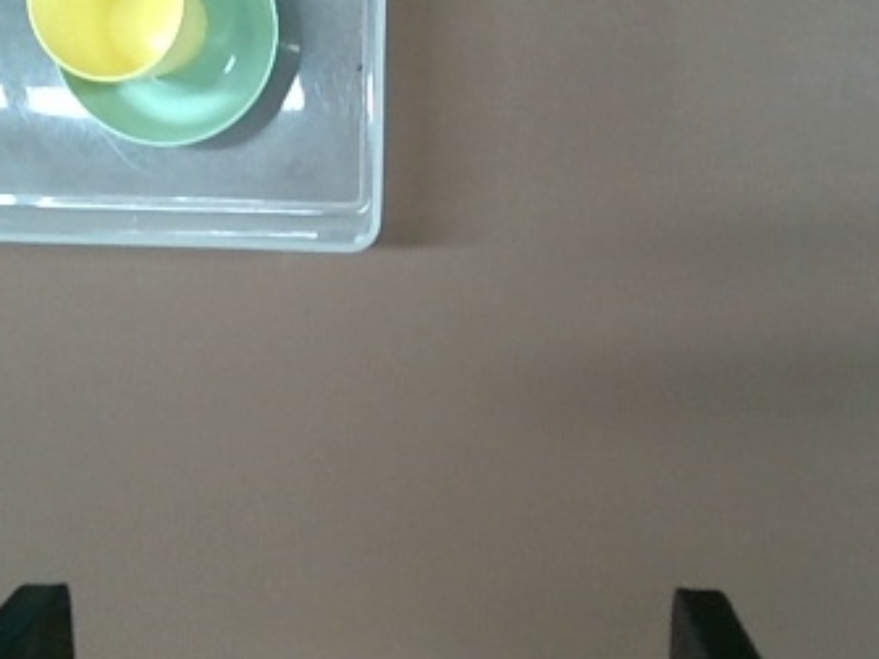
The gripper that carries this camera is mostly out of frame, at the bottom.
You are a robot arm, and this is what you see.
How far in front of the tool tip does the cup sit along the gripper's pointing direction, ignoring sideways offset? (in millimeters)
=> approx. 370mm
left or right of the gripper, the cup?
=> left
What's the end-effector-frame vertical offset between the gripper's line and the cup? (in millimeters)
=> 160mm up
